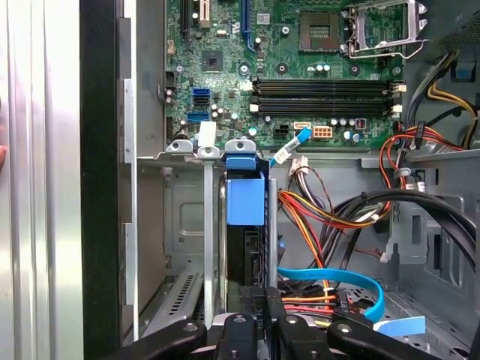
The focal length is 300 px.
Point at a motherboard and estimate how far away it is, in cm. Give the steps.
Position in the image: (262, 67)
Endpoints: (165, 75), (402, 75)
Size in the image = 402 − 165 = 237 px
Physical size ≈ 24.2 cm
Distance = focal length × physical size / size in the image = 300 × 24.2 / 237 = 30.6 cm
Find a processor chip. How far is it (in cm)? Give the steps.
Position in the image: (319, 31)
Endpoints: (299, 31), (339, 31)
Size in the image = 339 − 299 = 40 px
Physical size ≈ 4.1 cm
Distance = focal length × physical size / size in the image = 300 × 4.1 / 40 = 30.8 cm
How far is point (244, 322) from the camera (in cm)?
10.9
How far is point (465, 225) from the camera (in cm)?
20.4
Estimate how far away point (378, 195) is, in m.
0.259
